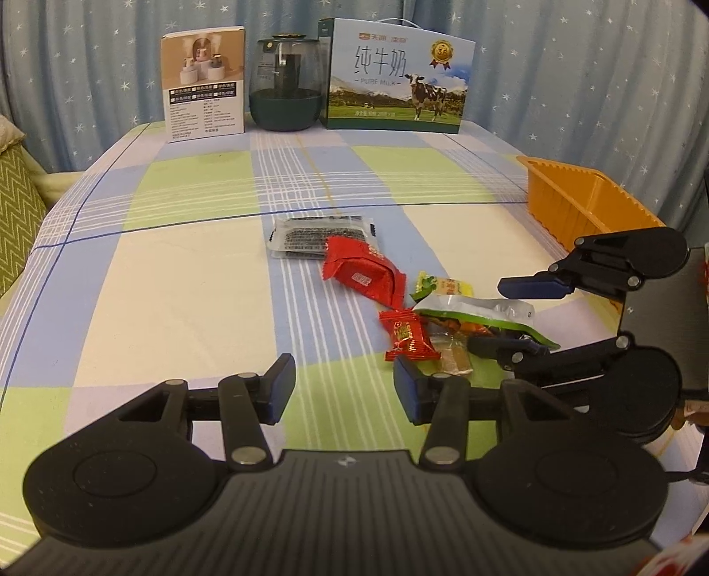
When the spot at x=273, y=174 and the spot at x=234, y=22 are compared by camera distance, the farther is the spot at x=234, y=22.
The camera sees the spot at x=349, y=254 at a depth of 24 centimeters.
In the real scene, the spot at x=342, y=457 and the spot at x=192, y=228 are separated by 28 centimeters, point to point.
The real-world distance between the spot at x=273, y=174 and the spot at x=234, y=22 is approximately 58 centimeters.
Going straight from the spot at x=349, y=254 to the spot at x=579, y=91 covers 93 centimeters.
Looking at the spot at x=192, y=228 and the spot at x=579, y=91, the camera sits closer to the spot at x=192, y=228.
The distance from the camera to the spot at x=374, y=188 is 37 centimeters.
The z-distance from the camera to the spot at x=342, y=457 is 6 centimeters.
